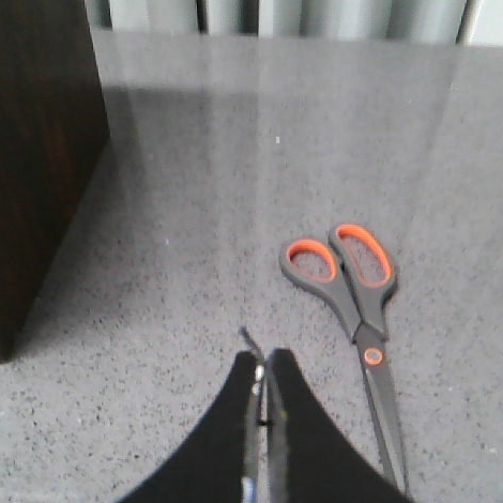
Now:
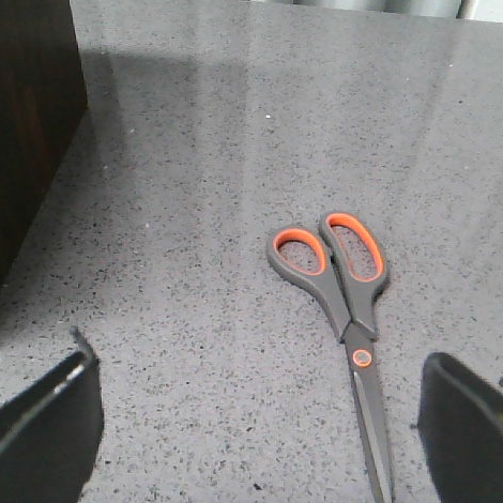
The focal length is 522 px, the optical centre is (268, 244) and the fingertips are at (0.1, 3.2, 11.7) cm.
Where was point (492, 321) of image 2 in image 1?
[498, 320]
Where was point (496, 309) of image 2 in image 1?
[501, 309]
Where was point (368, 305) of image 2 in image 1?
[378, 308]
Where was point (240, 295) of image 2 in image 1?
[256, 303]
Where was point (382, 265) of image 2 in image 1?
[390, 271]
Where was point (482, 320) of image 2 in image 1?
[488, 319]
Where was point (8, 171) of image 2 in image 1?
[40, 196]
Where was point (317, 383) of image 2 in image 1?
[331, 381]
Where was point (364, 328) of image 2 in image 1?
[374, 330]
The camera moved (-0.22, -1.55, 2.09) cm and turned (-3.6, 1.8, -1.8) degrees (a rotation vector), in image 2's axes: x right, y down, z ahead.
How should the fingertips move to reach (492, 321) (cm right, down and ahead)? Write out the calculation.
Same point in image 1: (498, 320)
Lens distortion: small
Corrected for the turn = (498, 320) rotated by (3.6, -1.8, 1.8) degrees = (475, 293)
Parallax in y = 293 - 321 = -28 px
Pixels from centre = 293 - 244 = 49 px
Depth = (focal length · move down - pixels from centre · move ahead) / parallax = (522 · (-1.55) - 49 · 2.09) / (-28) = (-809.1 - 102.41) / (-28) = -911.51 / (-28) = 32.6 cm
Right of the camera ≈ 13.8 cm
Down from the camera ≈ 4.7 cm
Offset = (right, down, depth) - fingertips = (13.8, 4.7, 32.6) - (0.1, 3.2, 11.7) = (13.7, 1.5, 20.9) cm
Between the fingers? no
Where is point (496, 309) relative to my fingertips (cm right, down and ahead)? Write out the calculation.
Same point in image 1: (501, 309)
Lens distortion: small
Corrected for the turn = (501, 309) rotated by (3.6, -1.8, 1.8) degrees = (479, 282)
Parallax in y = 282 - 309 = -27 px
Pixels from centre = 282 - 244 = 38 px
Depth = (focal length · move down - pixels from centre · move ahead) / parallax = (522 · (-1.55) - 38 · 2.09) / (-27) = (-809.1 - 79.42) / (-27) = -888.52 / (-27) = 32.9 cm
Right of the camera ≈ 14.2 cm
Down from the camera ≈ 4.1 cm
Offset = (right, down, depth) - fingertips = (14.2, 4.1, 32.9) - (0.1, 3.2, 11.7) = (14.1, 0.9, 21.2) cm
Between the fingers? no
